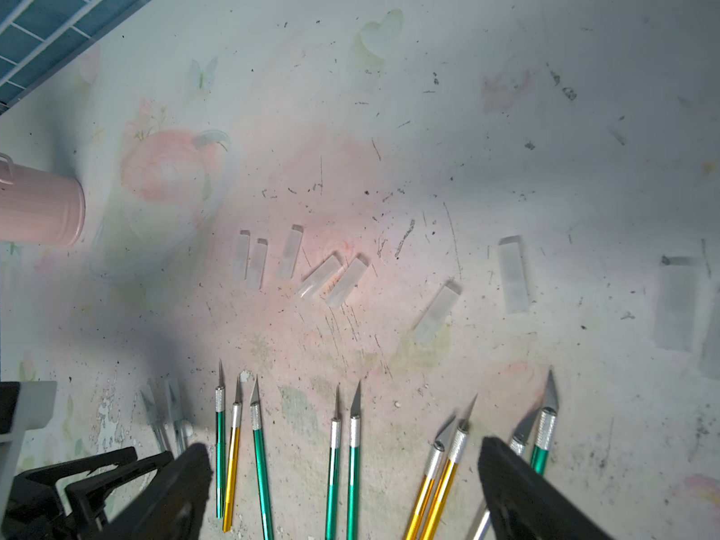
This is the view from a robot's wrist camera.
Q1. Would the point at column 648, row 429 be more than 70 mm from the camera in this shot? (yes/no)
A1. yes

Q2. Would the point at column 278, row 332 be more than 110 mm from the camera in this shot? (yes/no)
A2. yes

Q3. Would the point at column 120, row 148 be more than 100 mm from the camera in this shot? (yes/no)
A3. yes

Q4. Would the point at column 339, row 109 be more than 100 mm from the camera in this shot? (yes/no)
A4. yes

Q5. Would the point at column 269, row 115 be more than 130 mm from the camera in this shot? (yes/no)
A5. yes

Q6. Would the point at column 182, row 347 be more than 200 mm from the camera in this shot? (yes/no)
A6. yes

